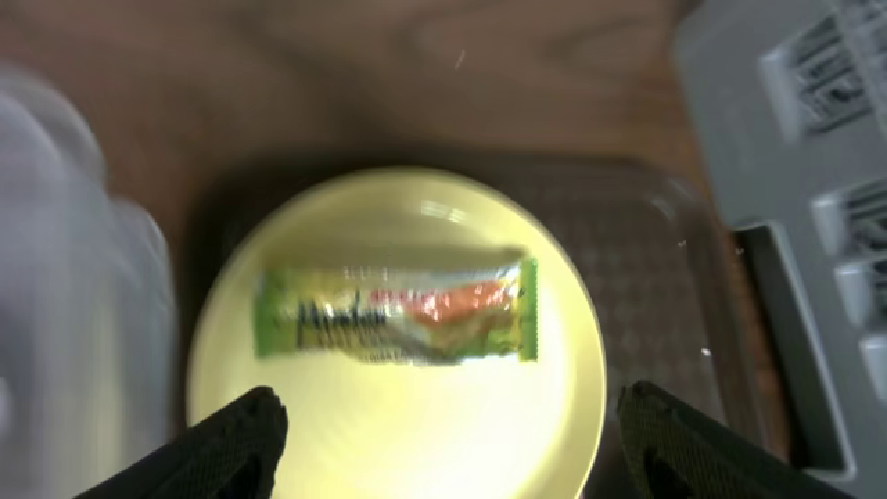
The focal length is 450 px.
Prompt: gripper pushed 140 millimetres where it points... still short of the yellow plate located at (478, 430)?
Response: no

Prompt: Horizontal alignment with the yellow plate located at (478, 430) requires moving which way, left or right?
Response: right

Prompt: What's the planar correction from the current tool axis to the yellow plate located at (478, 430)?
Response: right: 16 millimetres, down: 101 millimetres

